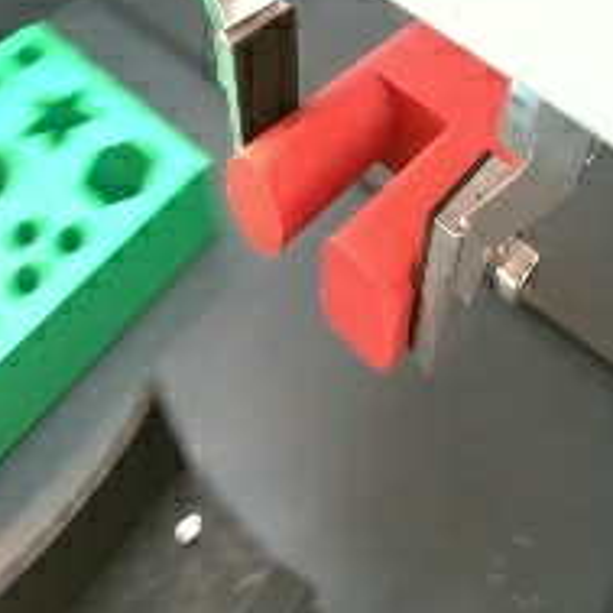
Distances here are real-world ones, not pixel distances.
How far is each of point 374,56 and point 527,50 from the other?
4.12 inches

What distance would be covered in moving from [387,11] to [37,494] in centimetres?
34.4

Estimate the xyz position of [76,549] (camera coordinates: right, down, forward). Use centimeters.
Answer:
(-11.3, 9.0, 24.6)

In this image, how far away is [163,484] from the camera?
286mm

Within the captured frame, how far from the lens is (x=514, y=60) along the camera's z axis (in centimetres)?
7.3

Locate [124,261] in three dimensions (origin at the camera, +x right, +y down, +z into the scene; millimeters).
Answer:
(-117, -22, 332)

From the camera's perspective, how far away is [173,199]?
1.135 feet

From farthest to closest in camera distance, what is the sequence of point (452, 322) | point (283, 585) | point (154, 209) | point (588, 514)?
point (154, 209), point (588, 514), point (283, 585), point (452, 322)

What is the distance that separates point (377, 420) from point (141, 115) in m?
0.24

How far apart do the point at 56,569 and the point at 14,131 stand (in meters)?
0.26

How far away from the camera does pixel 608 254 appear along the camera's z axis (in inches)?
12.07

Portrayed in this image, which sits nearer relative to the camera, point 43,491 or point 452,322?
point 452,322

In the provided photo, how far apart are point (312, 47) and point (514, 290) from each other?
1.148 feet

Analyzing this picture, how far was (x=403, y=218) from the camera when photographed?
0.13 metres

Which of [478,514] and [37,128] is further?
[37,128]

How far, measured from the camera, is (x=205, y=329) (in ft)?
1.15

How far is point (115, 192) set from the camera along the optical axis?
0.39 m

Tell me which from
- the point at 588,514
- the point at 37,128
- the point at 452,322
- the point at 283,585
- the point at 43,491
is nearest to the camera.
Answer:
the point at 452,322

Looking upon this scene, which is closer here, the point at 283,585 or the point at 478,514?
the point at 283,585

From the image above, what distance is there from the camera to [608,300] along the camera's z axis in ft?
1.01

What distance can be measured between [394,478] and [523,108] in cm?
22.0

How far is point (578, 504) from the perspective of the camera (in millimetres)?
278

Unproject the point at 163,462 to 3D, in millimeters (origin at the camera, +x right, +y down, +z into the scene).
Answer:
(-78, 64, 277)
